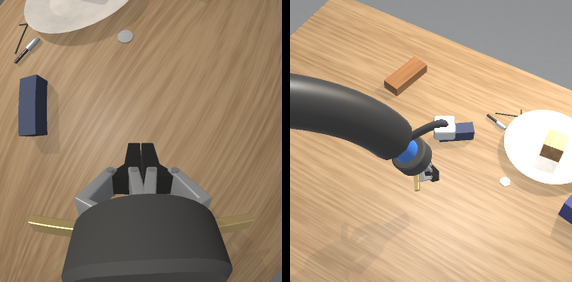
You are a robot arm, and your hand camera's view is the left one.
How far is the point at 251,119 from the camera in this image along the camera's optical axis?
0.703 feet

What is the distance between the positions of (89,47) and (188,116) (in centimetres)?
16.4

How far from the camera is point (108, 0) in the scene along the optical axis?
0.707ft

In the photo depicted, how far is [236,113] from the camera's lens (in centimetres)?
21.5

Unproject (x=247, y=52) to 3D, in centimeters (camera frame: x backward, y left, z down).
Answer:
(-21.5, -15.7, -12.9)

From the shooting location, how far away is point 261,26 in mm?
214

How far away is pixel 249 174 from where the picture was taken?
0.21 meters

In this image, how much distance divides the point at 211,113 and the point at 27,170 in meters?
0.26

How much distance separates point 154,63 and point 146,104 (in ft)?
0.18

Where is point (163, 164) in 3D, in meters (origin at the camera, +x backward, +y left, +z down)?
(-0.218, -0.028, 0.028)

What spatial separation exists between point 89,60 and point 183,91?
0.13m

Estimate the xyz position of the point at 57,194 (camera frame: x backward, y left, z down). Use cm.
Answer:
(-22.1, 11.3, 7.3)

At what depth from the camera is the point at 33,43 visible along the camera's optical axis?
216 millimetres

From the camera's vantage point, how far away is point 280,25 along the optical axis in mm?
213

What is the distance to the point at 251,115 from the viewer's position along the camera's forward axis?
0.21 meters

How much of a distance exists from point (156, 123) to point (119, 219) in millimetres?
173

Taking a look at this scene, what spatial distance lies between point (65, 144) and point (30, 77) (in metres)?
0.10

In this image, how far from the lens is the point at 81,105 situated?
221mm
